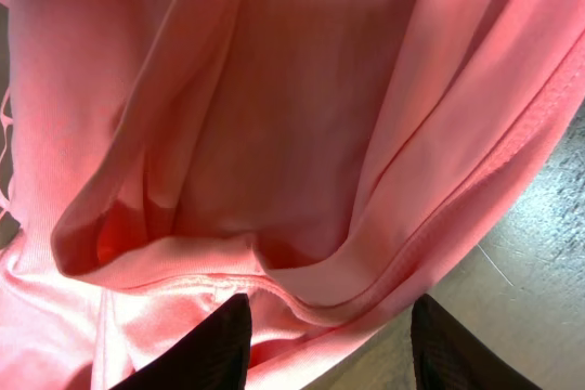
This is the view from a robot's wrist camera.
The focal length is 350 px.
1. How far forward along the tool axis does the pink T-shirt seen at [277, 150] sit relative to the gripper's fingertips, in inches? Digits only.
0.8
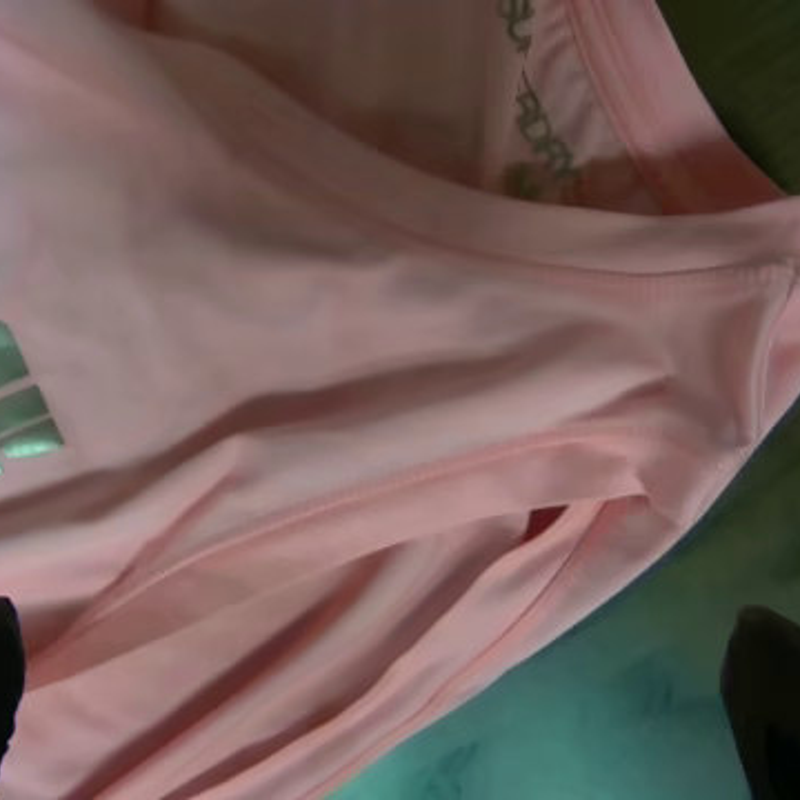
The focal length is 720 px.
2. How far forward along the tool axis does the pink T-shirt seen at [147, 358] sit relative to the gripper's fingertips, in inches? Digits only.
4.5
